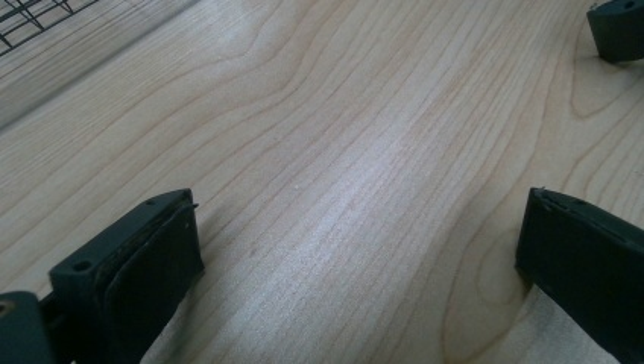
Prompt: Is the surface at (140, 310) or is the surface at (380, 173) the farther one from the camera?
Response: surface at (380, 173)

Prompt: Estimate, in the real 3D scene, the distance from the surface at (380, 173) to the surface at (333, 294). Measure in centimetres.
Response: 4.1

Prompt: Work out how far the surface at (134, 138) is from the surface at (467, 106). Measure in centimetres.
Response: 11.8

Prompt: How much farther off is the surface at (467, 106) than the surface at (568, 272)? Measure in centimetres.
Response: 4.7

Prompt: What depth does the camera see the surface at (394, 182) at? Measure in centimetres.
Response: 10.5

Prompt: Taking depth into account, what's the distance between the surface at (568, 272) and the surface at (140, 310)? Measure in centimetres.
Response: 8.8

